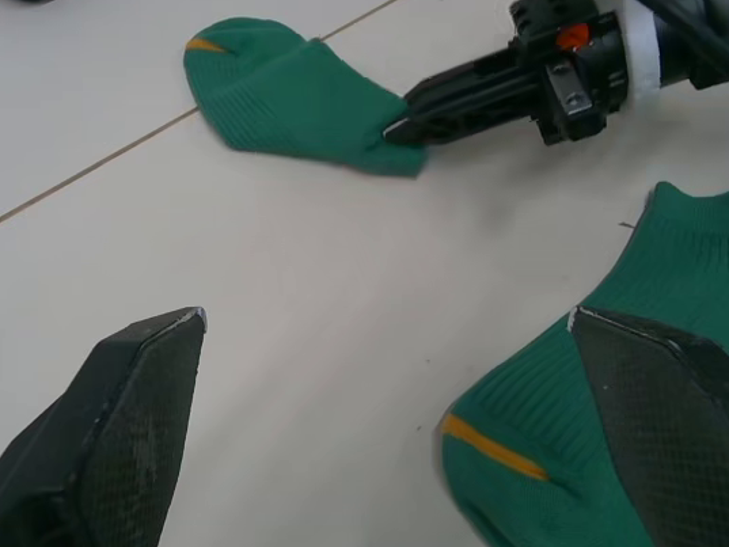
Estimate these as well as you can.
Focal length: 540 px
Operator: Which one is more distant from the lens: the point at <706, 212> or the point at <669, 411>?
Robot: point at <706, 212>
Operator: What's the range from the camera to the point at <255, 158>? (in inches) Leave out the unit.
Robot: 11.1
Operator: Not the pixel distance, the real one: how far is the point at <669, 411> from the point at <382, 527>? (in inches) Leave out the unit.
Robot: 5.1
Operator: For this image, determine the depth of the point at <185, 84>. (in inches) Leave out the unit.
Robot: 12.3
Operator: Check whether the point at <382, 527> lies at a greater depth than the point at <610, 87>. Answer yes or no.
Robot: No.
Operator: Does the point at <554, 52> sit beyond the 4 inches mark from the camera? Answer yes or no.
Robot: Yes.
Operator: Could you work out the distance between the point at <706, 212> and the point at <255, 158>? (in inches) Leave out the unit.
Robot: 8.7
